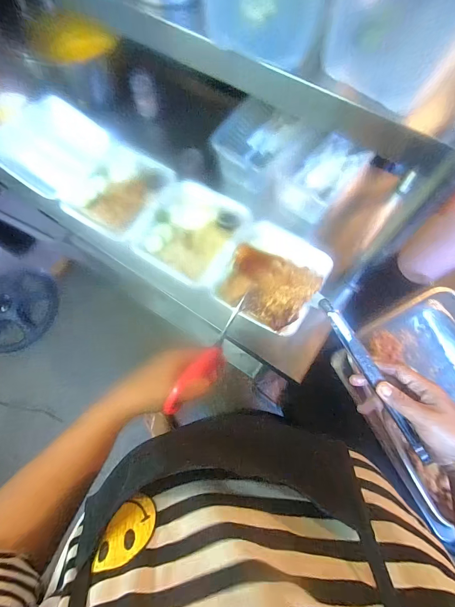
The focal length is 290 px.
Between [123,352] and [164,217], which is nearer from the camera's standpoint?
[164,217]

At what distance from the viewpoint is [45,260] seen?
129.9 cm

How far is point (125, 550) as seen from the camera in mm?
196

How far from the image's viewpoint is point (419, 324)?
558 millimetres

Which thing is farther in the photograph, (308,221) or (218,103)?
(218,103)

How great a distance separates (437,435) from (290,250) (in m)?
0.348

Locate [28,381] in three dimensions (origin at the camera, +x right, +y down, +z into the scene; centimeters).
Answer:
(-86.7, 34.0, 127.8)

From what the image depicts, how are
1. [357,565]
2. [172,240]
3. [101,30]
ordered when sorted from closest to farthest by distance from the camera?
1. [357,565]
2. [172,240]
3. [101,30]

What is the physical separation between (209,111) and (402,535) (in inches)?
31.78

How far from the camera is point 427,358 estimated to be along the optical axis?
55.3 cm

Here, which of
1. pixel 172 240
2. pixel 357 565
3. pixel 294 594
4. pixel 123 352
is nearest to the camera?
pixel 294 594

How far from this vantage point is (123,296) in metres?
1.359

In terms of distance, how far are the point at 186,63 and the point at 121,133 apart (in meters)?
0.216

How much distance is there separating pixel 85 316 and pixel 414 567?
1.363 metres

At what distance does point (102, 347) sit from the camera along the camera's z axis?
4.306 feet

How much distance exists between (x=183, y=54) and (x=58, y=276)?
105.0 cm

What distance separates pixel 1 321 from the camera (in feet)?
4.161

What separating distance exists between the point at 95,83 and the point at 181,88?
0.199 meters

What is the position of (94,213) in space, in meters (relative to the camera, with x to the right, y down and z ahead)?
(-0.252, -0.170, 0.554)

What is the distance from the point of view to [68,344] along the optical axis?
1.307 metres

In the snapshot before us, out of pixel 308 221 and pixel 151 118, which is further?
pixel 151 118

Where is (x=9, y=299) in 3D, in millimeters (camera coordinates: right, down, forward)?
(-949, -18, 1275)

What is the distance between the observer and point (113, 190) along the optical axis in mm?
575
